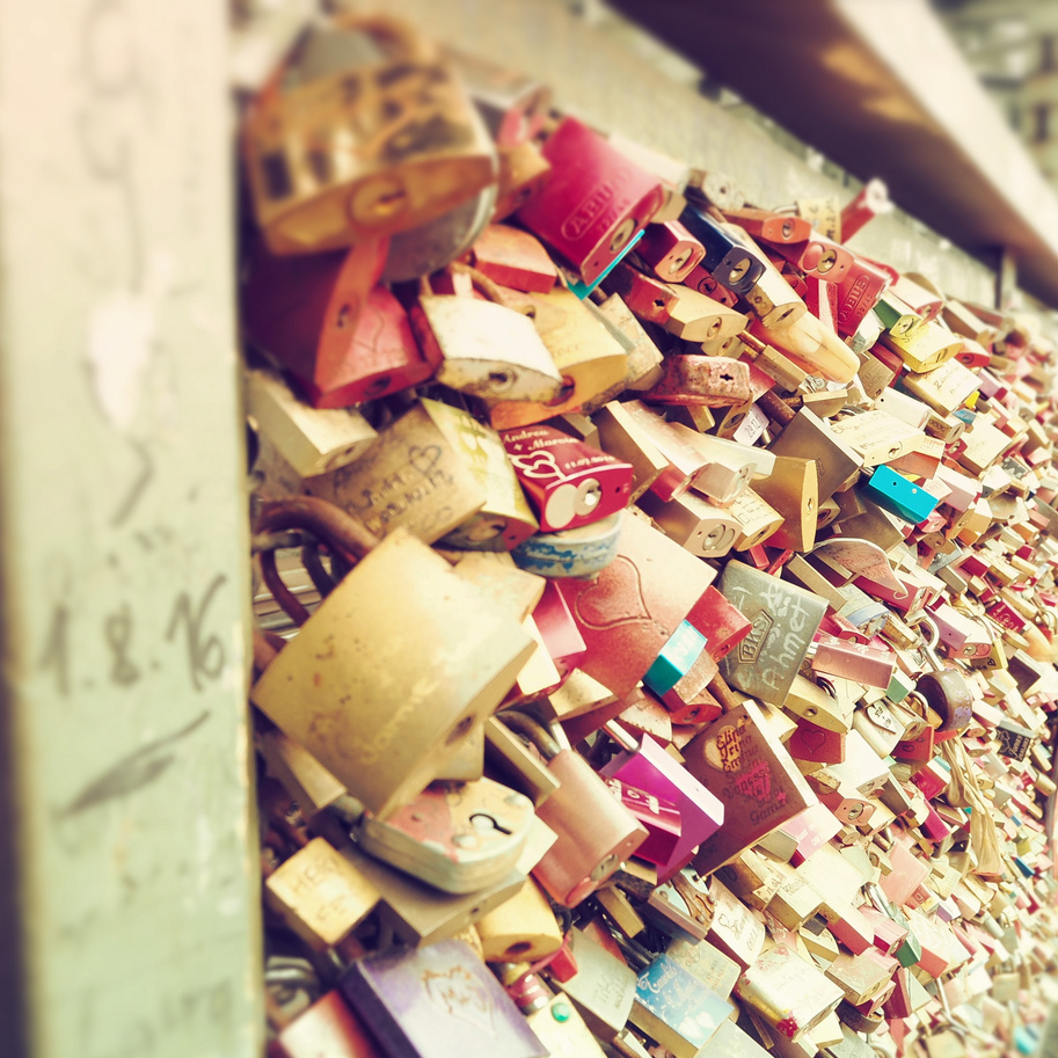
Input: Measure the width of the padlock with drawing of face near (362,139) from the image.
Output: Close to 0.045 m.
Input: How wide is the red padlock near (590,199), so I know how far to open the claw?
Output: 0.044 m
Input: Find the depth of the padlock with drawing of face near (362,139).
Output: The padlock with drawing of face near (362,139) sits about 0.243 m away.
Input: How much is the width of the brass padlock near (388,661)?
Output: 0.060 m wide.
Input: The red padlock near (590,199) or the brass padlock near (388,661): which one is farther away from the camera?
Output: That's the red padlock.
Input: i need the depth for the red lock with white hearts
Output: Roughly 0.341 m from the viewpoint.
